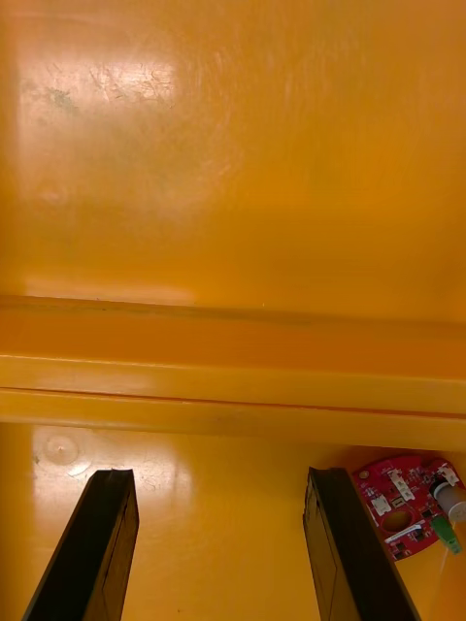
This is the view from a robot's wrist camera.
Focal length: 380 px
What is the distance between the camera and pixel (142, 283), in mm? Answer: 206 millimeters
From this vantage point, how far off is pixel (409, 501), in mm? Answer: 230 millimeters
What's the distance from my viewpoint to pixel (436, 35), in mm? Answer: 175 millimeters
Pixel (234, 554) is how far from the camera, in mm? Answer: 251 millimeters
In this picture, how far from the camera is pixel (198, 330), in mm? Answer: 183 millimeters
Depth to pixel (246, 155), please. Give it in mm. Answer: 189 millimeters
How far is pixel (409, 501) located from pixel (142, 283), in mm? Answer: 206 millimeters
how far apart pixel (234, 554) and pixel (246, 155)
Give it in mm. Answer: 249 millimeters
